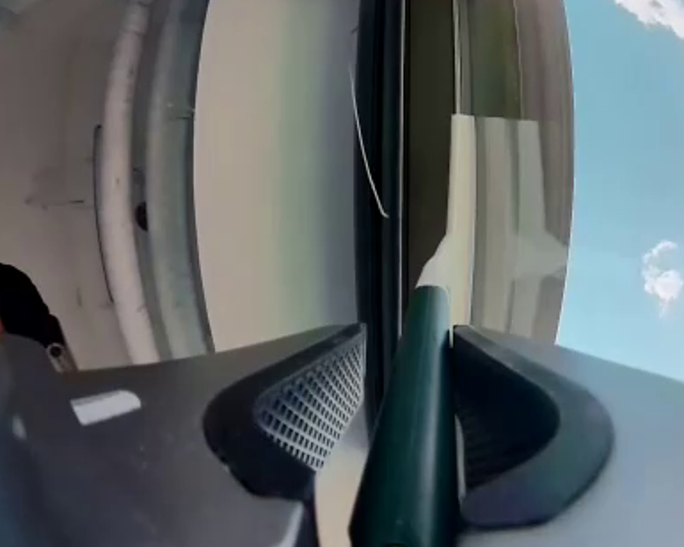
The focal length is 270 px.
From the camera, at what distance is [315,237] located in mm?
369

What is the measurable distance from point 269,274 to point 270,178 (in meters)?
0.133

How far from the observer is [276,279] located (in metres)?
0.398

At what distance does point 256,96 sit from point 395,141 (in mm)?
240

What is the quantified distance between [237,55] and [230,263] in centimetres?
29.3

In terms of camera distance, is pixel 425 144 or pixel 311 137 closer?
pixel 425 144

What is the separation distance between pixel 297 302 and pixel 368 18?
14.36 inches

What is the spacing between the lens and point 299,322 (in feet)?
1.363

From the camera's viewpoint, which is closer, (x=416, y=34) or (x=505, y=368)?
(x=505, y=368)

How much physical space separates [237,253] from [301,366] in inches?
13.54

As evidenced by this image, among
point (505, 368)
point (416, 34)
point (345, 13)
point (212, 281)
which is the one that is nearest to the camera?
point (505, 368)

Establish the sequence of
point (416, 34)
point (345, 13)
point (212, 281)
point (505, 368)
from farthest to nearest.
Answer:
point (212, 281) → point (345, 13) → point (416, 34) → point (505, 368)

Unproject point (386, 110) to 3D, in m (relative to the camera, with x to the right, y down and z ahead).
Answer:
(0.031, -0.131, 0.191)

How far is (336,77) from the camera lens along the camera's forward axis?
29.5 centimetres

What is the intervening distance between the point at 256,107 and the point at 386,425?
0.380 metres

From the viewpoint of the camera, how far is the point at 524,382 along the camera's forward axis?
59mm

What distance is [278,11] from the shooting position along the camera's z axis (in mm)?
271

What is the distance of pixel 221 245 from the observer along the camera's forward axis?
0.392 m

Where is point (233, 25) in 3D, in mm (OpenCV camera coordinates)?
(-182, -332, 285)

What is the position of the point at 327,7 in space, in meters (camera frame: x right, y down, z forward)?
(-0.044, -0.351, 0.261)

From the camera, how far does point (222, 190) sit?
365mm

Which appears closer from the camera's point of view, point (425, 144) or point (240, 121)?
point (425, 144)

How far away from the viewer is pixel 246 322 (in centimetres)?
42.9
